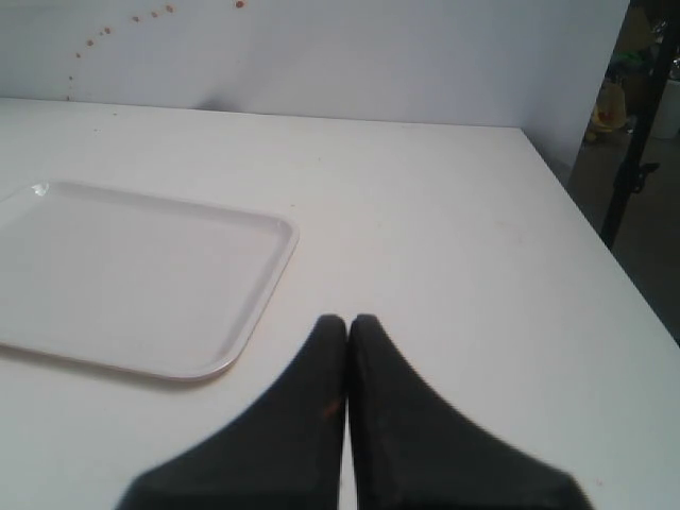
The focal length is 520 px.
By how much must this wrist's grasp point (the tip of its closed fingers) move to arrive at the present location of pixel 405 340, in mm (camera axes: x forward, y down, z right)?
(247, 42, 44)

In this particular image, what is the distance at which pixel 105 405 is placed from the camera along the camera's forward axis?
30.7 cm

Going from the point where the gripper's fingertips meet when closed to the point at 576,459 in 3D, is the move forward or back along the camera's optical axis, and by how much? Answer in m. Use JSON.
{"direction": "forward", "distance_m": 0.177}

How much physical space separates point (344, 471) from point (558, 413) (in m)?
0.14

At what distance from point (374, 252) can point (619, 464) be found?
0.23 meters

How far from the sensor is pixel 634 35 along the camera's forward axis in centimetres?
303.5

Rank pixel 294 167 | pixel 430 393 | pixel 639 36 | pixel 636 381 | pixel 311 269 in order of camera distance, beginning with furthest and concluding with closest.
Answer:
pixel 639 36 > pixel 294 167 > pixel 311 269 > pixel 636 381 > pixel 430 393

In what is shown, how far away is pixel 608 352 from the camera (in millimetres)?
371

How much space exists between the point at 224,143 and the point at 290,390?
0.57 metres

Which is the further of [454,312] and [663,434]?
[454,312]

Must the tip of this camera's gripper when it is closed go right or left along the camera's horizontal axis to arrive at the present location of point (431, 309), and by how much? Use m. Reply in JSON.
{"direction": "right", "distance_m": 0.068}

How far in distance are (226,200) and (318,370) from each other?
0.44 m

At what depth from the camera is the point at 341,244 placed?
46.0 cm

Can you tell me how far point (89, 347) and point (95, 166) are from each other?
271mm

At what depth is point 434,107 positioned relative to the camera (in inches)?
27.44

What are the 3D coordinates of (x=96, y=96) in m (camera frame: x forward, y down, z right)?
(0.693, -0.179, -0.319)

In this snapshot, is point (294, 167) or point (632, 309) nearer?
point (632, 309)

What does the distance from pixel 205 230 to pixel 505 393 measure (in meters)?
0.28

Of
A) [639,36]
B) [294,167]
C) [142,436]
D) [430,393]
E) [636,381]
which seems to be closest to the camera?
[430,393]

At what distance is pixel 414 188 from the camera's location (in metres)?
0.56

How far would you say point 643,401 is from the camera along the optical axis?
33.6cm

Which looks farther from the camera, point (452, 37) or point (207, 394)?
point (452, 37)

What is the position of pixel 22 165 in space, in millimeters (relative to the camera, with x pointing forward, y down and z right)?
(543, -69, -325)

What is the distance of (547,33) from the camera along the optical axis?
2.077 ft

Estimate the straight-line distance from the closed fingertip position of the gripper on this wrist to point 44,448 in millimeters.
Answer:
240

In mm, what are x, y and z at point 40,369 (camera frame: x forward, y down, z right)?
(324, 84, -183)

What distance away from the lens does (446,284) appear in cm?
42.4
